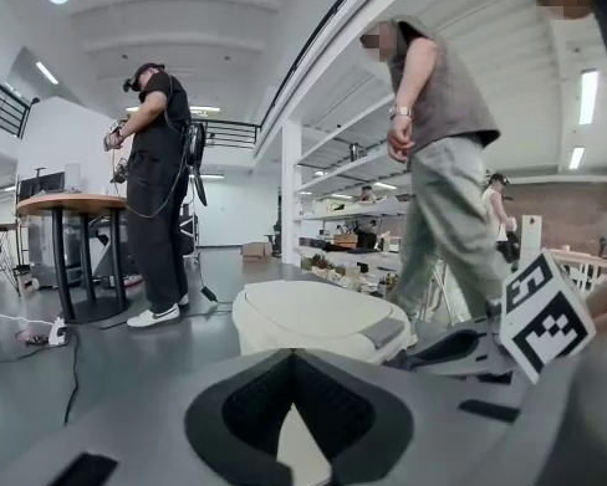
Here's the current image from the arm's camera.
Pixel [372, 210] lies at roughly 1.5 metres from the camera.
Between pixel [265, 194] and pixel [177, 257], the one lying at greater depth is pixel [265, 194].
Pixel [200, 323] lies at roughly 0.9 metres from the camera.
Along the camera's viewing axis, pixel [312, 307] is 0.3 metres out.
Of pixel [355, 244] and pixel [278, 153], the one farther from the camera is pixel [278, 153].
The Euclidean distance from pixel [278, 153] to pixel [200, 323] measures 4.2 metres.
